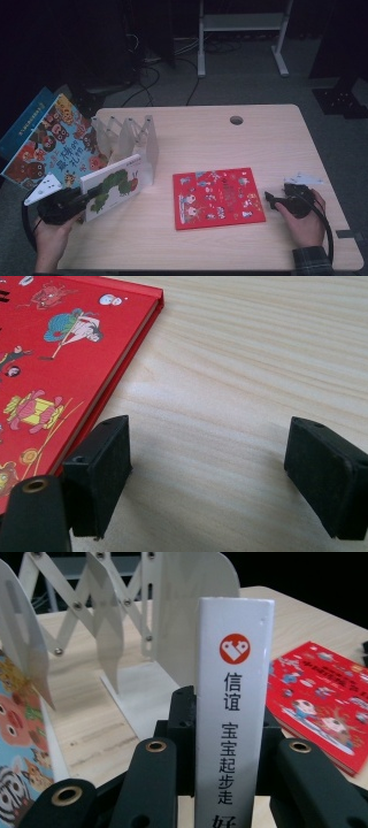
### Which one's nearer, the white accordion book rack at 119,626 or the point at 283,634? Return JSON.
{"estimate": "white accordion book rack at 119,626"}

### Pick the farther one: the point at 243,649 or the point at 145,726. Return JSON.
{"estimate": "point at 145,726"}

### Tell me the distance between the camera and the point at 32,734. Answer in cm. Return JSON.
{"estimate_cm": 22}

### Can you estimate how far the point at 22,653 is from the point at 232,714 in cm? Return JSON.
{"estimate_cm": 26}

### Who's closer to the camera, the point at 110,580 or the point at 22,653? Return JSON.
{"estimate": "point at 110,580"}

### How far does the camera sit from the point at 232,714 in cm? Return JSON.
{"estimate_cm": 7}

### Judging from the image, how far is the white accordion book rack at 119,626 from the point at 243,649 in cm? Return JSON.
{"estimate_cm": 17}

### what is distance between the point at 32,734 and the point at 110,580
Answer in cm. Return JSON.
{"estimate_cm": 15}

